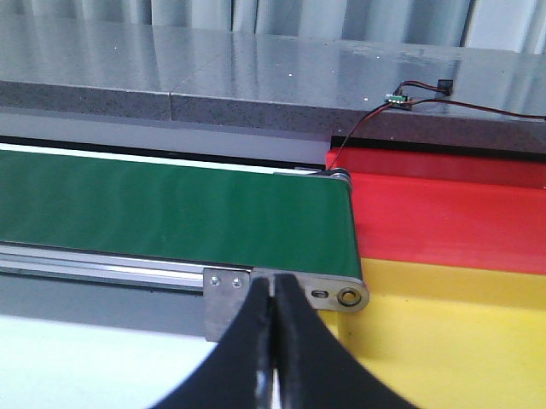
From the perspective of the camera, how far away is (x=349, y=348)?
319 millimetres

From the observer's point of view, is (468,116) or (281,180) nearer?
(281,180)

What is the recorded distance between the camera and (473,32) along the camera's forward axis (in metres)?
1.087

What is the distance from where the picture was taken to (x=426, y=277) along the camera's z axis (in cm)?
36.6

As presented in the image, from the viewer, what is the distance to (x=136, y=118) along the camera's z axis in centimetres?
58.5

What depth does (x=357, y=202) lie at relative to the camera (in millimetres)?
515

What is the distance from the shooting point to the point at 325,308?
293 millimetres

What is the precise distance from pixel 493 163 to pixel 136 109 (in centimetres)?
48.2

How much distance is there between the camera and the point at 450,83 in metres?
0.631

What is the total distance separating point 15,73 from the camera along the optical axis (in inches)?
23.79

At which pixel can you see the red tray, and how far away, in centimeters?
(444,216), 49.4 centimeters

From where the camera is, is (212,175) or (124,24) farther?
(124,24)

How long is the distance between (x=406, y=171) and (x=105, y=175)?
38.6cm

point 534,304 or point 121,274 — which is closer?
point 121,274

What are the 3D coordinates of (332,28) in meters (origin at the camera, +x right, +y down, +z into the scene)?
(0.162, -0.434, 1.102)

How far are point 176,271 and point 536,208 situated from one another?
17.93 inches

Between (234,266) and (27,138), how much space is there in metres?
0.492

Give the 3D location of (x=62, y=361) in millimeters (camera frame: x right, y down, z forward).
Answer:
(-147, 119, 301)
